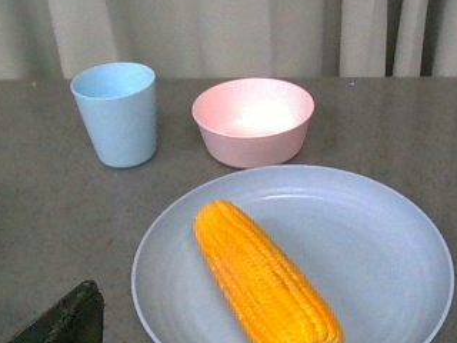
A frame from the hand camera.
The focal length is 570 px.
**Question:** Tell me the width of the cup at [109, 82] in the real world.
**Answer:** 6.5 centimetres.

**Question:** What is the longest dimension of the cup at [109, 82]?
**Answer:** 10.5 centimetres.

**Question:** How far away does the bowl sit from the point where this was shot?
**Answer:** 61.3 centimetres.

